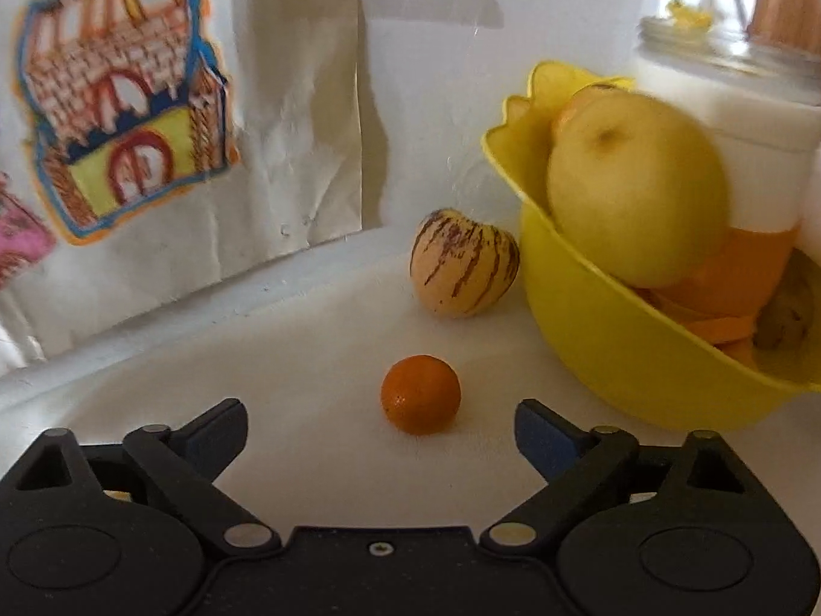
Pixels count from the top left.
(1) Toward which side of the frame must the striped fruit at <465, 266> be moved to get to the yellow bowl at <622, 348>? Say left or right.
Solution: right
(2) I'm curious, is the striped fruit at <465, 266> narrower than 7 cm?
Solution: Yes
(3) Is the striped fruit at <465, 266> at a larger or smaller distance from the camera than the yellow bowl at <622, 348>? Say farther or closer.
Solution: farther
